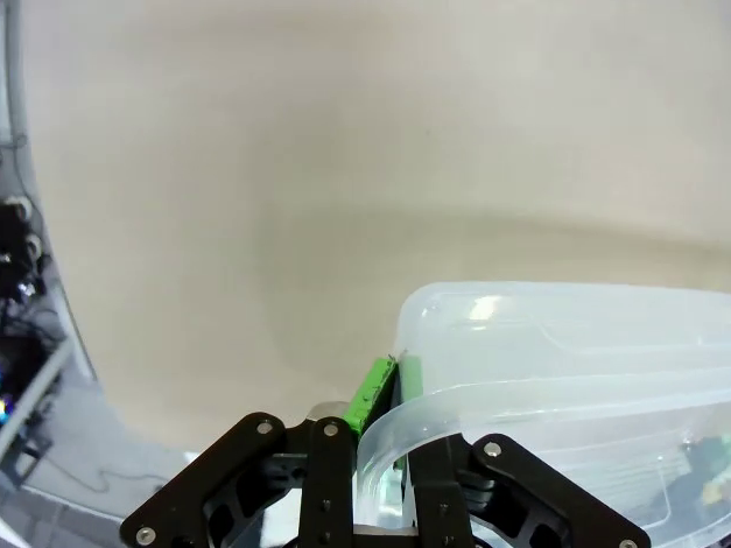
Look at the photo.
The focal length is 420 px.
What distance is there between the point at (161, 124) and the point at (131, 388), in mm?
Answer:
It's about 208 mm.
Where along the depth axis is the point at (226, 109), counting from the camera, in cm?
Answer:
18.5 cm or so.
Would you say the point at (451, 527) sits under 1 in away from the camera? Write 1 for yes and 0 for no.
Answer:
0
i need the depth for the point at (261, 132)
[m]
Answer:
Maybe 0.191 m.
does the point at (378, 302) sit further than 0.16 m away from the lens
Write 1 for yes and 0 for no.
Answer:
1
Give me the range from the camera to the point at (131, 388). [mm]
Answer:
Roughly 287 mm.
